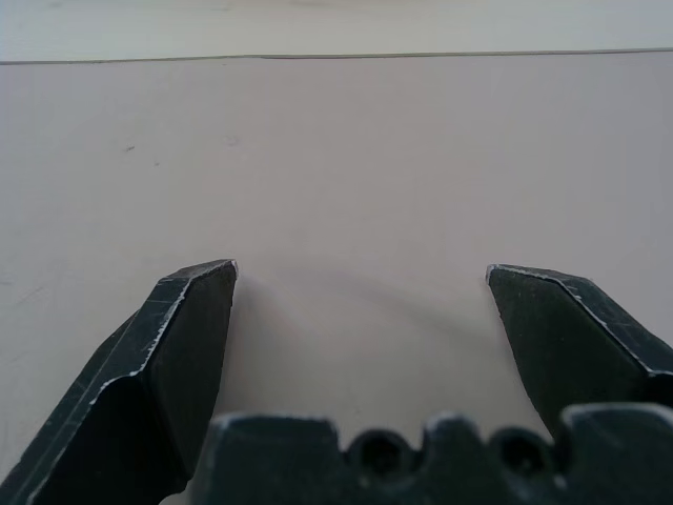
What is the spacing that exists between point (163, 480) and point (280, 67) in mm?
168

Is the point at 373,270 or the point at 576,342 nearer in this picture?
the point at 576,342

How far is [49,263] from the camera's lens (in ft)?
0.372

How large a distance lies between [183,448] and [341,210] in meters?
0.079

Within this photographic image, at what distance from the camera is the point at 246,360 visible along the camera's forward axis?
0.098 m

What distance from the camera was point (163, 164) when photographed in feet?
0.462

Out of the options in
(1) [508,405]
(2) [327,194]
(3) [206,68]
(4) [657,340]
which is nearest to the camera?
(4) [657,340]

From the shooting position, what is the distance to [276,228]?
0.400 ft

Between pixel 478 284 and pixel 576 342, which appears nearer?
pixel 576 342

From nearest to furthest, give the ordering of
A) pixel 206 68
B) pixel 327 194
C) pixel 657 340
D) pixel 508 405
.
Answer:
pixel 657 340
pixel 508 405
pixel 327 194
pixel 206 68

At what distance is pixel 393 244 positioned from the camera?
0.118 metres

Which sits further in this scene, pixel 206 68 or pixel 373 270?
pixel 206 68

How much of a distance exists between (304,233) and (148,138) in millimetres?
75

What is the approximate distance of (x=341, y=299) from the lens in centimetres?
10.7

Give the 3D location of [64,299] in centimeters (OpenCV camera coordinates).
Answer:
(-6.9, 1.2, 10.7)

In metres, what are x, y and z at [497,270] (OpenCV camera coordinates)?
(0.037, 0.004, 0.093)

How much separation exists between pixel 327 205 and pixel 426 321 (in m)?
0.046

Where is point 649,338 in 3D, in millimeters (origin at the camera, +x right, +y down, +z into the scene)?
(47, 13, 62)

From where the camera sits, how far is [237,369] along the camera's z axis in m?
0.097

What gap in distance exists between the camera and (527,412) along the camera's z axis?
0.092 metres

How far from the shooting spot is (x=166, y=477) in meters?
0.065

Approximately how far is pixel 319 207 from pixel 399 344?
0.159 ft

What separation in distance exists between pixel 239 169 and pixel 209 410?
0.083 metres
